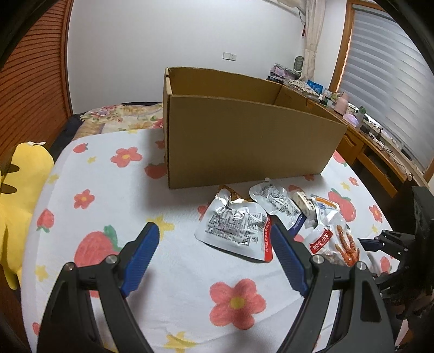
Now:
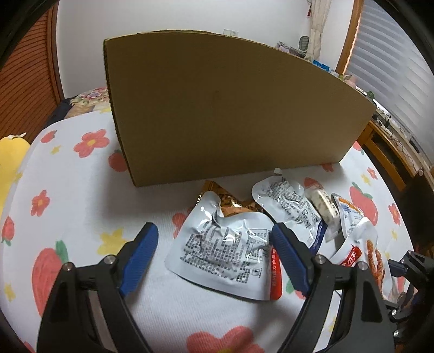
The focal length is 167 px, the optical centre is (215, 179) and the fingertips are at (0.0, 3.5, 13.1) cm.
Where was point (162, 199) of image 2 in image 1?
[189, 197]
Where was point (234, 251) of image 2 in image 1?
[240, 223]
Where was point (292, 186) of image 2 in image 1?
[277, 189]
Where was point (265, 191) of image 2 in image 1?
[258, 191]
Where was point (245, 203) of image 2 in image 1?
[245, 199]
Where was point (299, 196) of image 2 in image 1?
[282, 195]
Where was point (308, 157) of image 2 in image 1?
[293, 170]
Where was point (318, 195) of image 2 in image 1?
[297, 195]
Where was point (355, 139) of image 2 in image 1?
[332, 156]
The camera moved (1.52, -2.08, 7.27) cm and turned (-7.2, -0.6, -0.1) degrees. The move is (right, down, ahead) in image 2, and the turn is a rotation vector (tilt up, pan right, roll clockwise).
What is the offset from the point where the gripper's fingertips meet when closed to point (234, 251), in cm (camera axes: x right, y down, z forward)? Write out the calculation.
Same point in image 1: (240, 223)
Lens distortion: small
Corrected for the turn = (240, 223) rotated by (7.2, 0.6, 0.1) degrees = (241, 201)
Shift in y = 201 - 251 = -50 px
Pixels from centre = 201 - 179 = 22 px
Depth = (focal length · move down - pixels from centre · move ahead) / shift = (167 · (-2.08) - 22 · 7.27) / (-50) = (-347.36 - 159.94) / (-50) = -507.3 / (-50) = 10.1 cm
Right of the camera ≈ 1.2 cm
Down from the camera ≈ 4.7 cm
Offset = (right, down, depth) - fingertips = (1.2, 4.7, 10.1) - (0.0, 3.5, 13.1) = (1.2, 1.2, -3.0) cm
If I closed now, would that point be between the fingertips? maybe
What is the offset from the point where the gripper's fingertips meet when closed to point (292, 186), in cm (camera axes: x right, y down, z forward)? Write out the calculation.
Same point in image 1: (277, 189)
Lens distortion: small
Corrected for the turn = (277, 189) rotated by (7.2, 0.6, 0.1) degrees = (279, 168)
Shift in y = 168 - 186 = -18 px
Pixels from centre = 168 - 179 = -11 px
Depth = (focal length · move down - pixels from centre · move ahead) / shift = (167 · (-2.08) - (-11) · 7.27) / (-18) = (-347.36 - (-79.97)) / (-18) = -267.39 / (-18) = 14.9 cm
Right of the camera ≈ 7.5 cm
Down from the camera ≈ 0.7 cm
Offset = (right, down, depth) - fingertips = (7.5, 0.7, 14.9) - (0.0, 3.5, 13.1) = (7.5, -2.8, 1.8) cm
If I closed now, would that point be between the fingertips? no
